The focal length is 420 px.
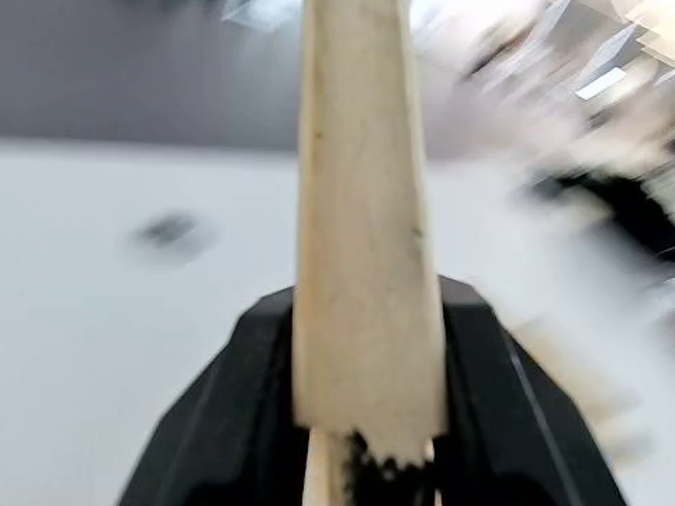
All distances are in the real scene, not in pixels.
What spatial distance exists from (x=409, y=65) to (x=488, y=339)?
2.28 inches

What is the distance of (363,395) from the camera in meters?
0.062

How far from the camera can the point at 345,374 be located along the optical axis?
0.063 meters

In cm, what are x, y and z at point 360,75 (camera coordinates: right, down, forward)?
(0.5, -3.5, 8.7)

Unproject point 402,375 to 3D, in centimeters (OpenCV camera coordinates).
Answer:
(1.0, 1.8, 6.2)

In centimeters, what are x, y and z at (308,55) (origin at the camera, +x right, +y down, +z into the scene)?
(-0.6, -4.0, 8.9)

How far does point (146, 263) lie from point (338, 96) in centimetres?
29.4

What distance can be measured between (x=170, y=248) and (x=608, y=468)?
352mm

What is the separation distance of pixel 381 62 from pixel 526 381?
0.067m

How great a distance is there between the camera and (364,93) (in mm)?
85

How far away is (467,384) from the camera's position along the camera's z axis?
0.183 ft

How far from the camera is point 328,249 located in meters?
0.070

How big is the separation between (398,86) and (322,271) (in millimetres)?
43

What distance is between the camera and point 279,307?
0.073 meters

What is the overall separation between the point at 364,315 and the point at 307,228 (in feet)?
0.058

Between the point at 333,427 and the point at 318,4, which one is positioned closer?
the point at 333,427

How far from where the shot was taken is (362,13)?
0.309 feet

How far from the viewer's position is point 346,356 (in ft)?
0.210

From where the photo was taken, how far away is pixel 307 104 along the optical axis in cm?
8.3

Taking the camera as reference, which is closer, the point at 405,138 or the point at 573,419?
the point at 573,419
